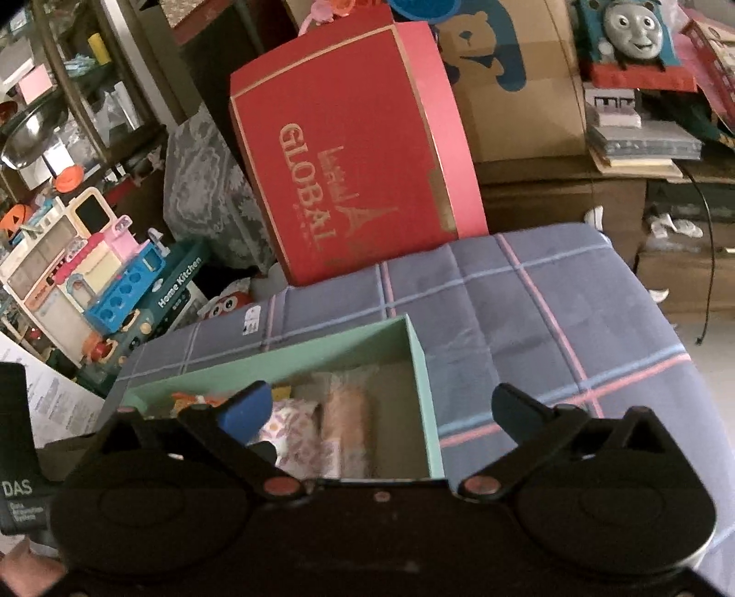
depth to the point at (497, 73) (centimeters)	39
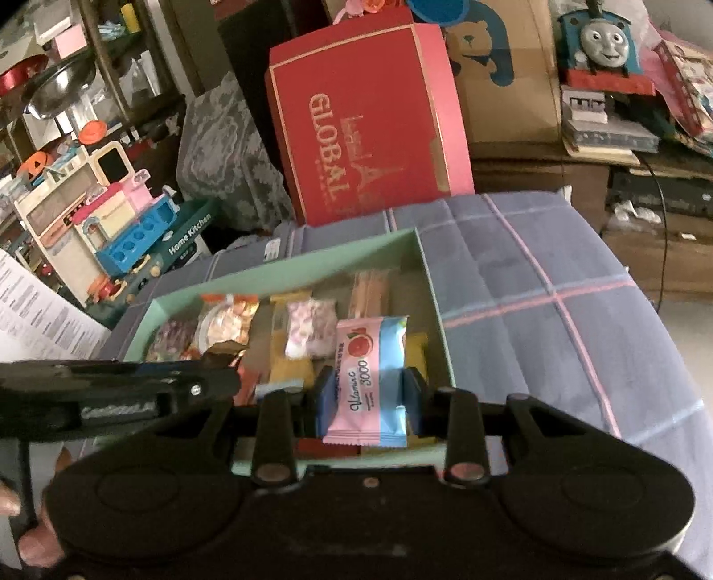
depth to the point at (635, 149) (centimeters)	43
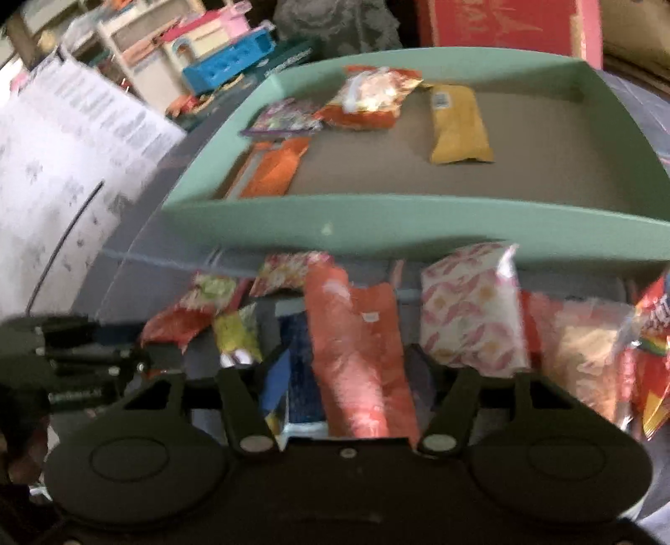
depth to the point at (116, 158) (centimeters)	46
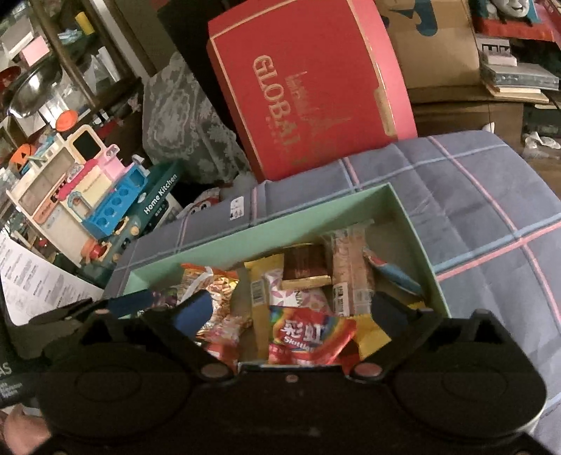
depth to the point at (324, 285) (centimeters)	26
